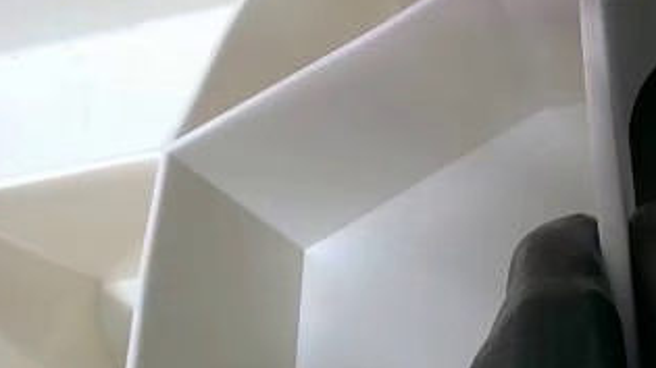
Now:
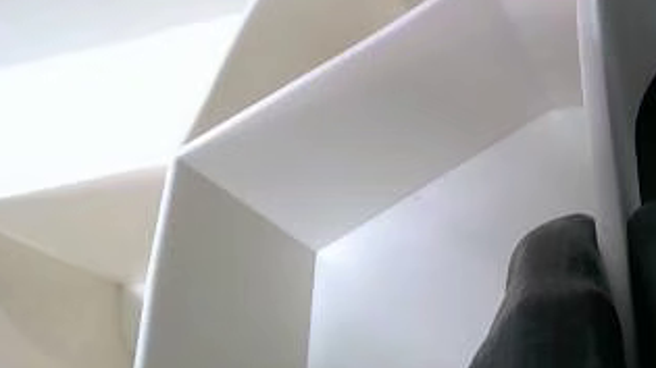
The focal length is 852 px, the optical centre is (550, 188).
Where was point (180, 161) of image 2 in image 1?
[170, 156]
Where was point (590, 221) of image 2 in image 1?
[592, 221]
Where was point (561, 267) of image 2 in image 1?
[562, 267]
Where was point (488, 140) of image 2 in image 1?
[482, 138]
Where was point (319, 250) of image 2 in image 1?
[307, 248]
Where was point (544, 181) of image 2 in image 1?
[539, 180]
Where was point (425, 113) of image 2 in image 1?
[420, 111]
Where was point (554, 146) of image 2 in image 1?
[549, 145]
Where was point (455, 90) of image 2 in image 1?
[449, 88]
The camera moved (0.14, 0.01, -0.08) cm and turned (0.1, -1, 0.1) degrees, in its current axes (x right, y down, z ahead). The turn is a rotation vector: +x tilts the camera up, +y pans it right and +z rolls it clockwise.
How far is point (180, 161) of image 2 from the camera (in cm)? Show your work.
Same point in image 1: (170, 156)
Lens distortion: small
With the camera's turn undone = (170, 156) rotated by (-0.1, 1, -0.1) degrees = (188, 158)
Shift in x = 188 - 180 = 8 px, too small to triangulate
Depth by eye ≈ 12.9 cm
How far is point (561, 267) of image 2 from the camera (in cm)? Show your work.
Same point in image 1: (562, 267)
Lens distortion: small
With the camera's turn undone = (562, 267) rotated by (-0.1, 1, -0.1) degrees = (577, 268)
Shift in x = 577 - 561 = 16 px
Pixels from centre = 577 - 550 = 27 px
Depth = (focal length * move right - pixels from centre * move ahead) / shift = (852 * 0.14 - 27 * (-0.08)) / 16 = (119.28 - (-2.16)) / 16 = 121.44 / 16 = 7.6 cm
